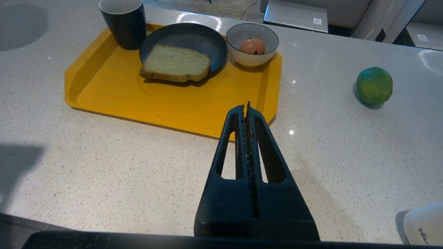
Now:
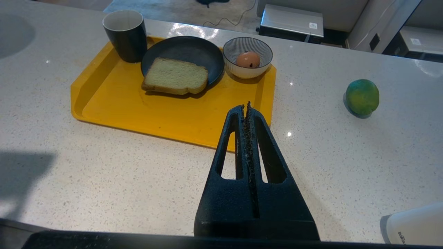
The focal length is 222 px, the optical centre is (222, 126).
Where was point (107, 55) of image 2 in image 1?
[105, 41]
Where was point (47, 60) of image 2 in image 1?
[42, 47]
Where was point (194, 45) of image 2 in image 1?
[195, 32]
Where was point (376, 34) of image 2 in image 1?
[382, 30]
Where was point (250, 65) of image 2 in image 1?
[255, 52]
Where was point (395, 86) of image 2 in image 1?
[407, 77]
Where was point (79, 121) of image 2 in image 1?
[73, 109]
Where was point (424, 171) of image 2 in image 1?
[441, 165]
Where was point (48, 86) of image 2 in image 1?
[41, 73]
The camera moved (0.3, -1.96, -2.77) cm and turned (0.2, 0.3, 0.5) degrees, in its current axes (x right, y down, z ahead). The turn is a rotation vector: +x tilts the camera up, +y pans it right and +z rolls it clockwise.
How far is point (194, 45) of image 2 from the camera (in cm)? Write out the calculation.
Same point in image 1: (195, 32)
Lens distortion: small
Corrected for the turn = (195, 32) rotated by (-0.2, -0.3, -0.5) degrees = (193, 33)
Parallax in y = 33 - 45 = -12 px
Pixels from centre = 33 - 126 = -93 px
Depth = (focal length · move down - pixels from centre · move ahead) / parallax = (222 · (-1.96) - (-93) · (-2.77)) / (-12) = (-435.12 - 257.61) / (-12) = -692.73 / (-12) = 57.7 cm
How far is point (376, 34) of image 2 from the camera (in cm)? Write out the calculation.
Same point in image 1: (382, 30)
Lens distortion: small
Corrected for the turn = (382, 30) rotated by (-0.2, -0.3, -0.5) degrees = (379, 30)
Parallax in y = 30 - 34 = -4 px, too small to triangulate
Depth by eye ≈ 148.2 cm
